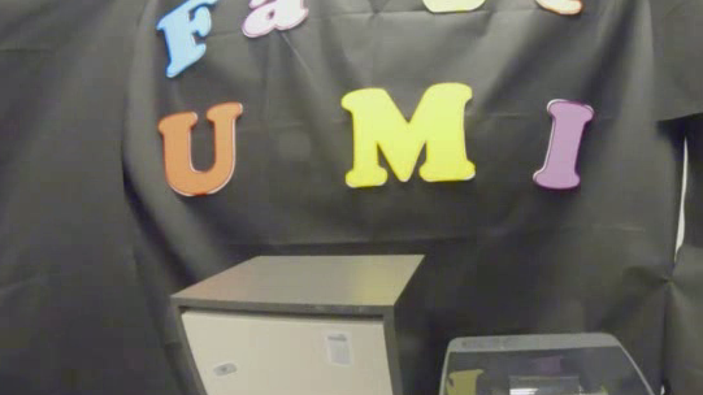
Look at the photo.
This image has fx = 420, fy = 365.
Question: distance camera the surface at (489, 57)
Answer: The range from the camera to the surface at (489, 57) is 107.2 cm.

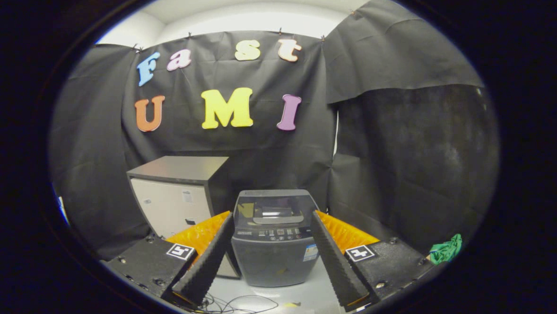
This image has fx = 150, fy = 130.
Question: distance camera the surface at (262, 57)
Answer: The range from the camera to the surface at (262, 57) is 87.6 cm.

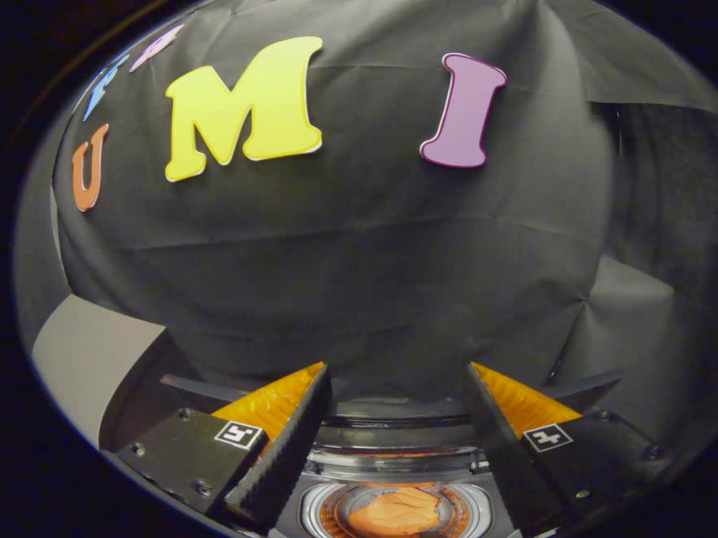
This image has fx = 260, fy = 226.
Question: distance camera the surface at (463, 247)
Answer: The range from the camera to the surface at (463, 247) is 53.4 cm.

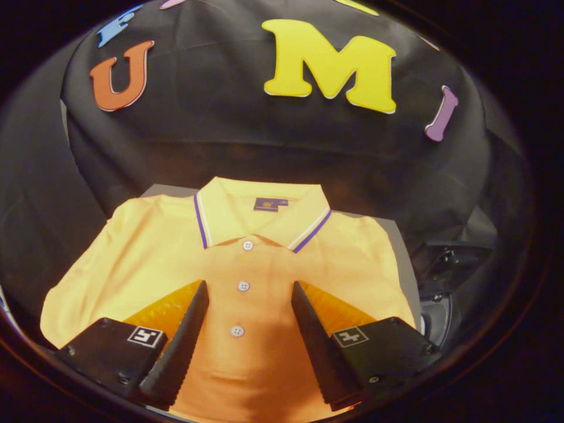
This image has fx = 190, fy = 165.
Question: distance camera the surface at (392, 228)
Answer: The range from the camera to the surface at (392, 228) is 20.9 cm.

